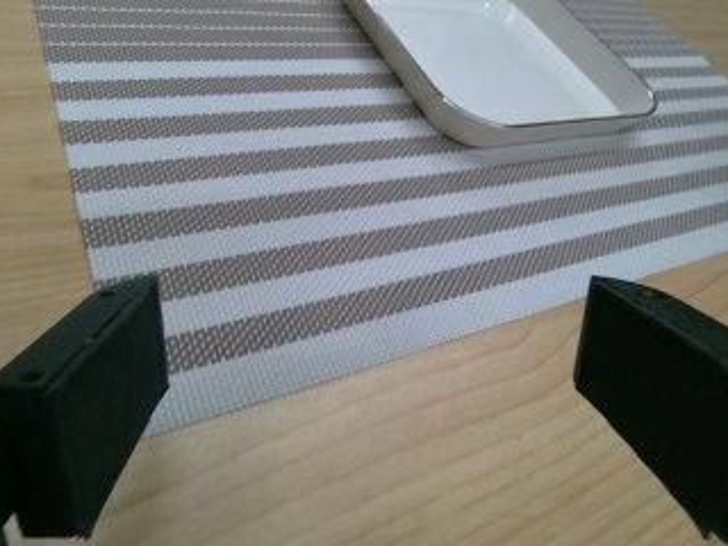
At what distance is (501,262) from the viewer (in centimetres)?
19.8

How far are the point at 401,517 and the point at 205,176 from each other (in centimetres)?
12.7

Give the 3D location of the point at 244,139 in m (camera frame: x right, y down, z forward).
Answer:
(-0.047, -0.052, 0.190)

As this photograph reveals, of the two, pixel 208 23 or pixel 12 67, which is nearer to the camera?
pixel 12 67

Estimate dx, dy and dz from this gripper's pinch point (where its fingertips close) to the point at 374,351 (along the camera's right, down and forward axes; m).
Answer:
(0.002, 0.017, 0.042)

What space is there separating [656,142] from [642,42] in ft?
0.439

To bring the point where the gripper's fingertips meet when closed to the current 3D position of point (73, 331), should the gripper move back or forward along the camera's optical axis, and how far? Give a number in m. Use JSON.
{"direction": "back", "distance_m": 0.045}

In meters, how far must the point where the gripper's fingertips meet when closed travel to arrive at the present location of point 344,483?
0.052

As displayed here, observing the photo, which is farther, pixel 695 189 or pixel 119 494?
pixel 695 189

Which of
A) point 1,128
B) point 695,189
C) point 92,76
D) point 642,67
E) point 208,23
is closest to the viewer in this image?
point 1,128

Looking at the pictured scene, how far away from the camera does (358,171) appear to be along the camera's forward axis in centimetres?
20.1

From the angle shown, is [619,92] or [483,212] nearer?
[483,212]

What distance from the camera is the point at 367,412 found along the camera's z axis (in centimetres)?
14.4

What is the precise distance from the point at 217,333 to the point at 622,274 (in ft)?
0.564

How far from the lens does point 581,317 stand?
19.6 centimetres

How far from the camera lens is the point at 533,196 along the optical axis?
9.04 inches

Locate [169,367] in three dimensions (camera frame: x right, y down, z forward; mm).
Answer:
(-53, 26, 131)

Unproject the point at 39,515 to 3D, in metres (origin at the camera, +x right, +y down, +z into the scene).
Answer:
(-0.042, 0.032, 0.061)

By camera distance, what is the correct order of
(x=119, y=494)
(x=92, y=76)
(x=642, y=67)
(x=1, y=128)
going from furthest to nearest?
(x=642, y=67) > (x=92, y=76) > (x=1, y=128) > (x=119, y=494)

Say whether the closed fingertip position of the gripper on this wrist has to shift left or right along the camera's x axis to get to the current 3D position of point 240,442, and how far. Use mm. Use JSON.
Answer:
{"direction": "left", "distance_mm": 34}

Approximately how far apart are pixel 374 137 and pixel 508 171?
2.59 inches

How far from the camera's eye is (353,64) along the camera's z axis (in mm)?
243

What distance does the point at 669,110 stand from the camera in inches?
12.96

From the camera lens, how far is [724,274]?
9.60 inches

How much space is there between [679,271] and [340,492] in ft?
0.623

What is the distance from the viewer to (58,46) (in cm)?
18.6

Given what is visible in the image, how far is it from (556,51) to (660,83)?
8.4cm
